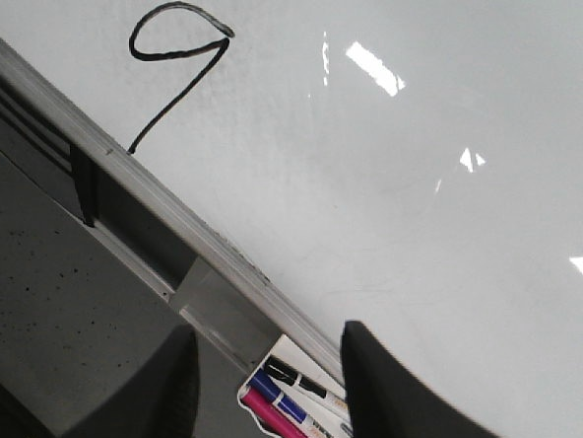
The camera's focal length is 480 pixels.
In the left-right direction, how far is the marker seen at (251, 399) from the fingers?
Left 0.015 m.
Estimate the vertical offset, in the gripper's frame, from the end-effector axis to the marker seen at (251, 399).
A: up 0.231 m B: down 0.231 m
B
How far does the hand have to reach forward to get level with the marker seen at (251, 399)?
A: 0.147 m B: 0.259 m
B
